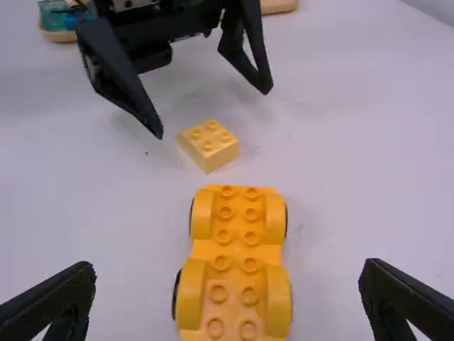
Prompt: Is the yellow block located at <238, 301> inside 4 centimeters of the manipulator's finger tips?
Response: no

